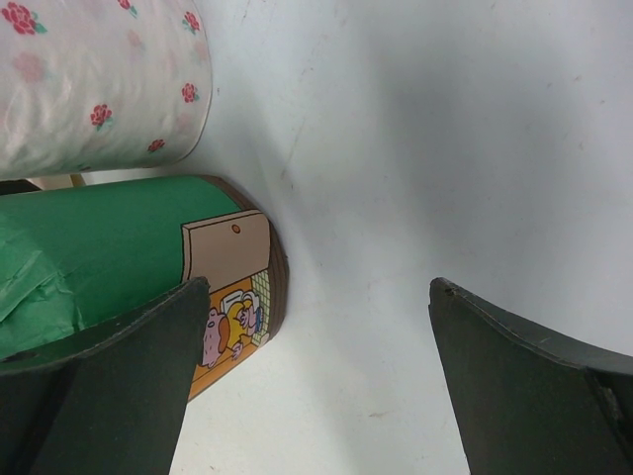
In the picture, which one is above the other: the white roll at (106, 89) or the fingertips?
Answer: the white roll at (106, 89)
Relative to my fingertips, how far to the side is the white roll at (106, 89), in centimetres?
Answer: 8.5 centimetres left
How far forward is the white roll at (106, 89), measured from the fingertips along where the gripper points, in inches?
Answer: 2.5 inches
